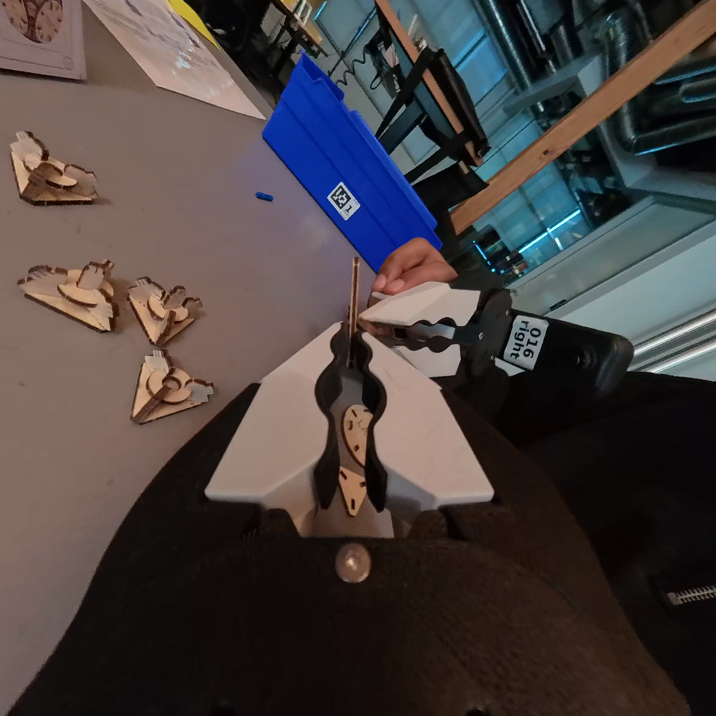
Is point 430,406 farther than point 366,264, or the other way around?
point 366,264

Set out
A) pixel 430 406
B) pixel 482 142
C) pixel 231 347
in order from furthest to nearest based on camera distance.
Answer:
1. pixel 482 142
2. pixel 231 347
3. pixel 430 406

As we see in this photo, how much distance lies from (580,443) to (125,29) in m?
0.579

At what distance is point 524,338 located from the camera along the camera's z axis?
0.241 meters

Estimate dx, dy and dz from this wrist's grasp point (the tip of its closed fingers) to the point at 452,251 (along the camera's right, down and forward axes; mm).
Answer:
(733, -808, 2167)

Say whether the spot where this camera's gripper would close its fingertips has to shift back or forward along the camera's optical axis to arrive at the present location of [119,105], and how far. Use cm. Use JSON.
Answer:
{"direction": "forward", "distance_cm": 6.2}

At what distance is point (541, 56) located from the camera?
3.879 m

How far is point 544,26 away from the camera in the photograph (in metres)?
3.586

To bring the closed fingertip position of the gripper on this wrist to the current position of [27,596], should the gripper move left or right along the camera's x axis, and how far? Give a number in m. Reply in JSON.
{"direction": "left", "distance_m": 0.089}

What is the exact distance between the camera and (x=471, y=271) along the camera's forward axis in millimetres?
201

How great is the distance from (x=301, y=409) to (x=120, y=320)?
4.35 inches

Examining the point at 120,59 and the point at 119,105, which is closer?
the point at 119,105

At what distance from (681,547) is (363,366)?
0.871 ft

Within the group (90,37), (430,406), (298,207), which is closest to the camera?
(430,406)

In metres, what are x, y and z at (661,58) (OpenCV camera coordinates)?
(1.935, -1.909, 1.913)

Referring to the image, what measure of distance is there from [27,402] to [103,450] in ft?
0.090

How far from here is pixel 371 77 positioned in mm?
4657

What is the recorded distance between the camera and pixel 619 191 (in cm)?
369.8

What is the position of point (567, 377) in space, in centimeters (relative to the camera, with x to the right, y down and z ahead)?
(14.7, 1.4, 21.0)

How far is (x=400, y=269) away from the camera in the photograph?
0.704ft

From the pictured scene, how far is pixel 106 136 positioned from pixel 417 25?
259.8cm

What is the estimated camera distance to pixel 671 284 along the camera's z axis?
7.916ft

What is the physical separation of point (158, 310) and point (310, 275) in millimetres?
176

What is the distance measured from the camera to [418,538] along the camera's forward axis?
0.057m

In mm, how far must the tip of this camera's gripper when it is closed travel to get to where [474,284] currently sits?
99

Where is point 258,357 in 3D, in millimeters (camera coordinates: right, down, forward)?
(-63, 0, 190)

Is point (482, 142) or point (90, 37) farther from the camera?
point (482, 142)
